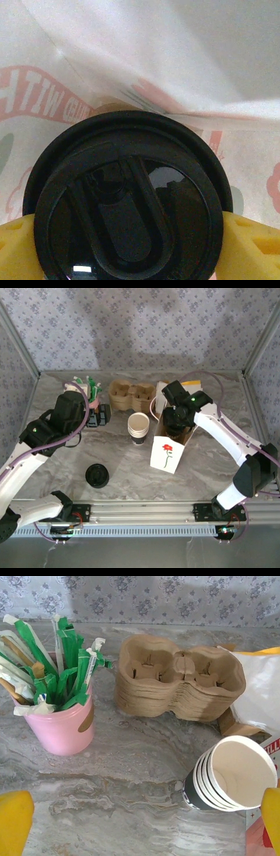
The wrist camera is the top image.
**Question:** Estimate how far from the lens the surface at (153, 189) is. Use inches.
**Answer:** 3.1 in

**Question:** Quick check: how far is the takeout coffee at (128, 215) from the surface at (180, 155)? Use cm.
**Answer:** 2.8 cm

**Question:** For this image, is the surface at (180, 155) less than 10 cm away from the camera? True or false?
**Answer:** true

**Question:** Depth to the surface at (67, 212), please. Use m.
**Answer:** 0.079 m

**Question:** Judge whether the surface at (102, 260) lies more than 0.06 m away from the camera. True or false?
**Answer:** true

